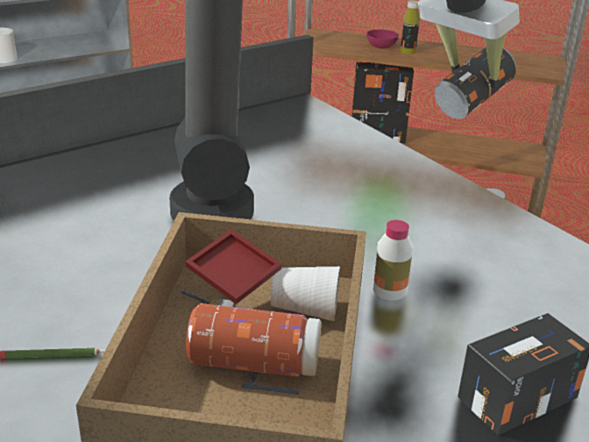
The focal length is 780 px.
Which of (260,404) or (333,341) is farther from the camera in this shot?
(333,341)

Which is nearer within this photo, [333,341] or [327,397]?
[327,397]

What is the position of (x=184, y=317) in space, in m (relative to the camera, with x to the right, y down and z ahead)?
(-0.141, 0.123, 0.998)

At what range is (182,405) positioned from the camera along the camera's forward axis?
2.831ft

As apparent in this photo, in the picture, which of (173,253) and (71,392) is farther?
(173,253)

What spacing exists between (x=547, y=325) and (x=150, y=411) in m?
0.451

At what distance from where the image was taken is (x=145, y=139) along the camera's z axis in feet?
4.772

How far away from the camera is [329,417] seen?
0.855m

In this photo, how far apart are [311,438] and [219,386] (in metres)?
0.186

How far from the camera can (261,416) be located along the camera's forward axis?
2.801ft

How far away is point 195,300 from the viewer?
1.029 m

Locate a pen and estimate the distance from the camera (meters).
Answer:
(47,352), 0.922 meters

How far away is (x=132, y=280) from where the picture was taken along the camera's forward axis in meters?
1.069

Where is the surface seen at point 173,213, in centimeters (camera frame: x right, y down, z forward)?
(-18.4, -1.1, 119.0)

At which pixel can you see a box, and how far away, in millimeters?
[523,372], 818 millimeters

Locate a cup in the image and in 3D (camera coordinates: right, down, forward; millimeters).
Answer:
(307, 290), at (16, 86, 968)

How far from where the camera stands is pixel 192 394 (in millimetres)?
879

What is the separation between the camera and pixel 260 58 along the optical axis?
1.575 m

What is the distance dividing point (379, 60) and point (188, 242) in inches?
45.94

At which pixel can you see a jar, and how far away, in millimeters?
[253, 340], 867 millimeters

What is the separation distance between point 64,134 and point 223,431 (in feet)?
2.664
